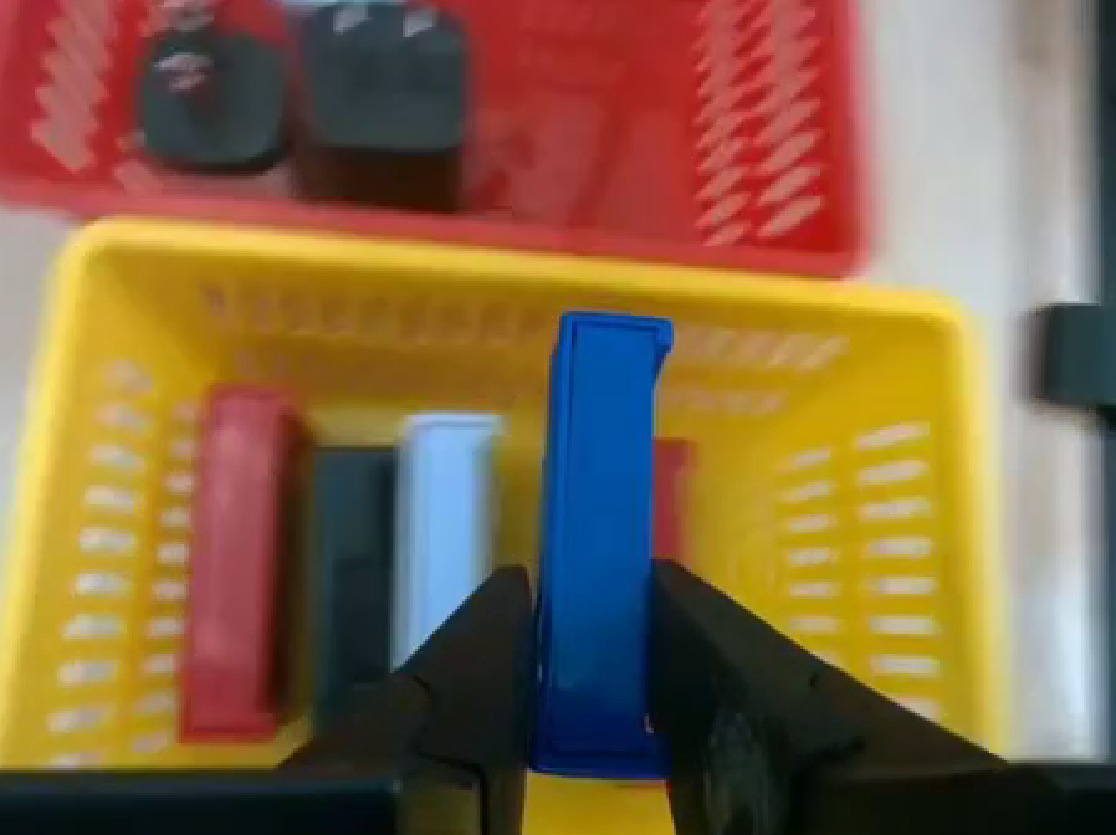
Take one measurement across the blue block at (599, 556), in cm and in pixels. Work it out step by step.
Real size ≈ 6.0 cm
Edge pixels: (596, 776), (604, 314)
Apparent size = sqrt((604 - 596)^2 + (776 - 314)^2) = 462 px
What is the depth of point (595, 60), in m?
0.20
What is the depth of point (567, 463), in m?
0.11
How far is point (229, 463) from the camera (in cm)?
14.1
